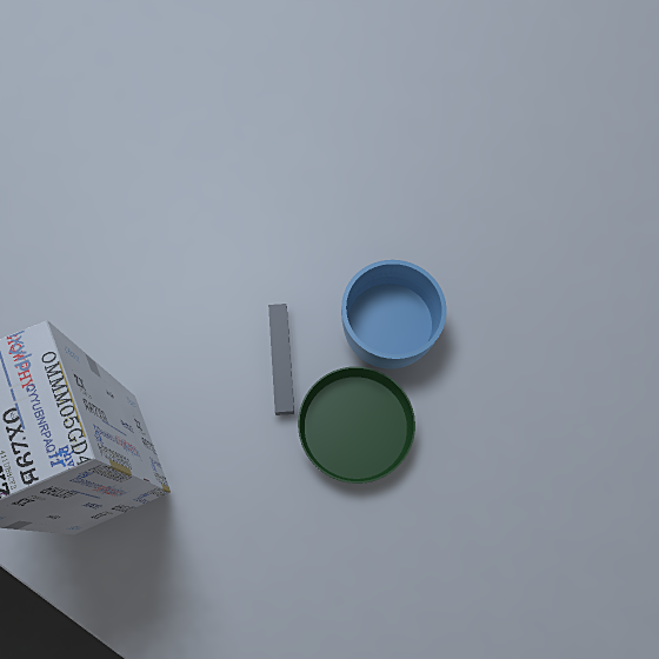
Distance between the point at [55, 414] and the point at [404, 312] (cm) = 33.2
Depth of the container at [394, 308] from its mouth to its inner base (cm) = 4.0
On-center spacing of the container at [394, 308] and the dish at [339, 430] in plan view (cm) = 9.9
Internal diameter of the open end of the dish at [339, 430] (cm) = 9.6
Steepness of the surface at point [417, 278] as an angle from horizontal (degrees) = 87
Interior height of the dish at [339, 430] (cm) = 1.7
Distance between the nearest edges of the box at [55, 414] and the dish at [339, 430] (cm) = 11.6
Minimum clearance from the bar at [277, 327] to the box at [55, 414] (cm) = 10.6
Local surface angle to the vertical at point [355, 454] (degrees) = 90
